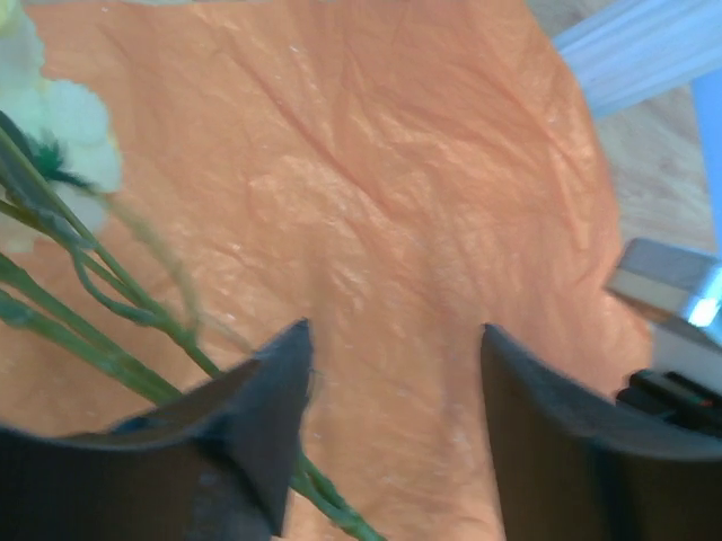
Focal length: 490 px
How far does the surface at (580, 269) lie from the point of view of this shot? Answer: Around 15.9 inches.
Could you estimate how much farther the surface at (720, 169) is from the camera than the surface at (672, 143)? Answer: Around 4.3 inches.
Which of these is closer to the viewer: the surface at (390, 105) or the surface at (270, 112)? Answer: The surface at (270, 112).
How far into the scene is the surface at (249, 446), counting from the camera? Answer: Around 3.7 inches.
is the camera less than 6 inches away from the surface at (381, 422)
(Y/N) Answer: N.
